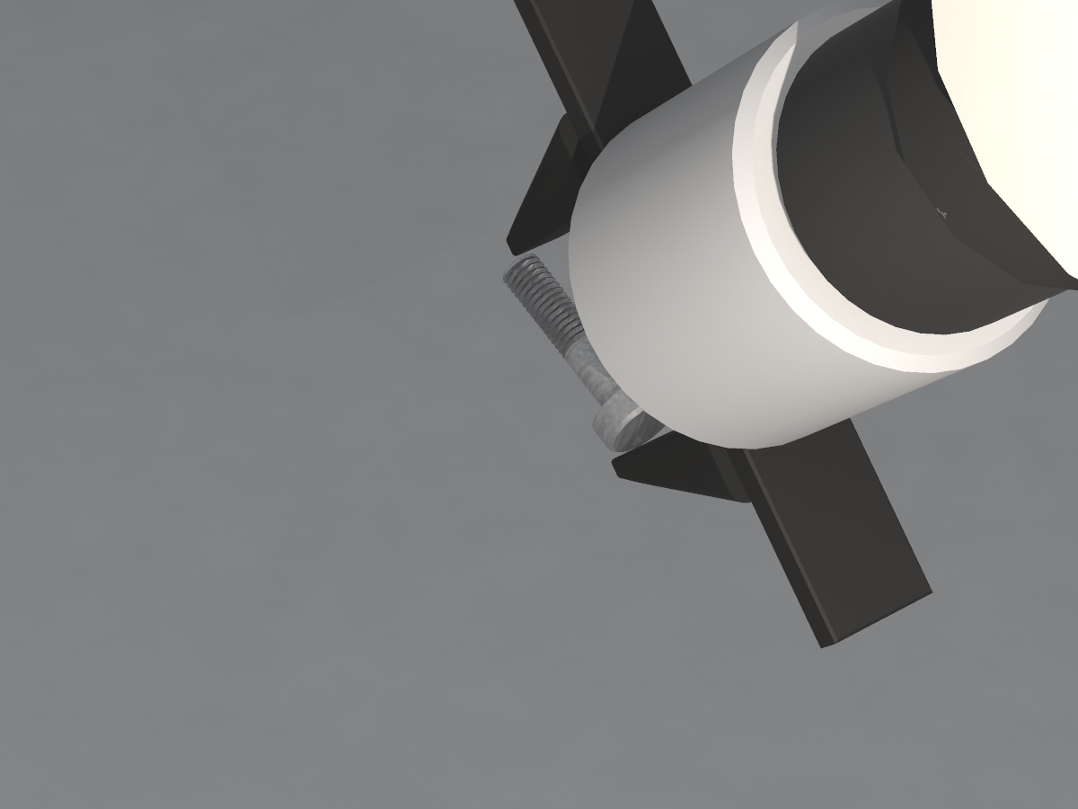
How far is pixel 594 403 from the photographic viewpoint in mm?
2954

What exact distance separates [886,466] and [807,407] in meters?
2.262

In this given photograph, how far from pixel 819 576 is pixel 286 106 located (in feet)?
8.666

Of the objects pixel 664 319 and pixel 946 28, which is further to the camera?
pixel 664 319

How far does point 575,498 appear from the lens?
285.7 centimetres

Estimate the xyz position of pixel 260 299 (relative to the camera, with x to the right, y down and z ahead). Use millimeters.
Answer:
(-214, -80, 3057)

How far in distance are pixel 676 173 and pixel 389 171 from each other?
2588 mm

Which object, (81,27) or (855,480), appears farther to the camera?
(81,27)

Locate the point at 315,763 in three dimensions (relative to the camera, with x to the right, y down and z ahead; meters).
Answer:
(-0.146, 0.235, 2.615)

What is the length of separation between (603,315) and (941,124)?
107 mm

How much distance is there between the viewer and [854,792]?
260.1 centimetres

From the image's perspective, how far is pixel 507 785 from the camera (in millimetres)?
2601

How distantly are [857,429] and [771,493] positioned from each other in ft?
7.433

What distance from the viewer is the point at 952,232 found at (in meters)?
0.575

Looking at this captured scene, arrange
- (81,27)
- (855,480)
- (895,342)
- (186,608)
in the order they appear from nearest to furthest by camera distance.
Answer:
1. (895,342)
2. (855,480)
3. (186,608)
4. (81,27)

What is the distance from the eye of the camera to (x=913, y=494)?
9.409ft

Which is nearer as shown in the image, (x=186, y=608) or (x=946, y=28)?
(x=946, y=28)

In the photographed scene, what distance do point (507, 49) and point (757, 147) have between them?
109.10 inches

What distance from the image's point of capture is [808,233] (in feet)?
1.992

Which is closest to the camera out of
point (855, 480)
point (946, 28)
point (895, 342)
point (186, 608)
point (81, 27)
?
point (946, 28)

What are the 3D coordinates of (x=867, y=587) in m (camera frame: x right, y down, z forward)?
(0.056, 0.031, 0.680)

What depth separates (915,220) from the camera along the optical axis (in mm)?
584

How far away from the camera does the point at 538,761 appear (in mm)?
2620
